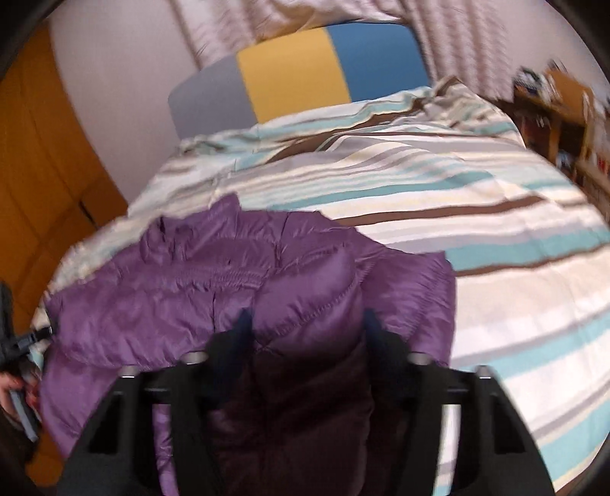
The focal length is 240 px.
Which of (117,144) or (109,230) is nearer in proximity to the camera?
(109,230)

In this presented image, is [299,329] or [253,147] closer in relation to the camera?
[299,329]

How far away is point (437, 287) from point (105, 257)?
2.083 ft

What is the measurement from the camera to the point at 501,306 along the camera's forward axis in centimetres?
14.1

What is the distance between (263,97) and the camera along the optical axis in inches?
31.29

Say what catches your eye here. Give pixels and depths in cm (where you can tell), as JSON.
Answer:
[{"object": "jacket", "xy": [214, 290]}, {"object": "cluttered wooden shelf", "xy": [561, 111]}, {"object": "striped duvet", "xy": [477, 237], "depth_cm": 19.6}, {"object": "orange wooden wardrobe", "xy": [42, 183]}]

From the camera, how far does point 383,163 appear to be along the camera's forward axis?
0.318 meters

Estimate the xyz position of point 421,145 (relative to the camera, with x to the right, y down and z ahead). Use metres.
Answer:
(0.189, -0.181, 0.319)

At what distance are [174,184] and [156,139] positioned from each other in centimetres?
98.7

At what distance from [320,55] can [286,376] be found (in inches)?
41.38

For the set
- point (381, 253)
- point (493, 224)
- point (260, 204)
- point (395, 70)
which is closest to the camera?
point (381, 253)

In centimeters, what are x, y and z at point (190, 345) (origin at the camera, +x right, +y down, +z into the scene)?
(-8.1, 6.3, 14.4)

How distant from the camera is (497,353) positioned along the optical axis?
0.389 feet

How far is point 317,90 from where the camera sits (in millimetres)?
777

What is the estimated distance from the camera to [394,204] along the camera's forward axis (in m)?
0.267

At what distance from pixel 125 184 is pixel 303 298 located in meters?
1.999

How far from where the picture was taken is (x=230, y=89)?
0.774 metres

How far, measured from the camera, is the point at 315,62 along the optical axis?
2.329ft
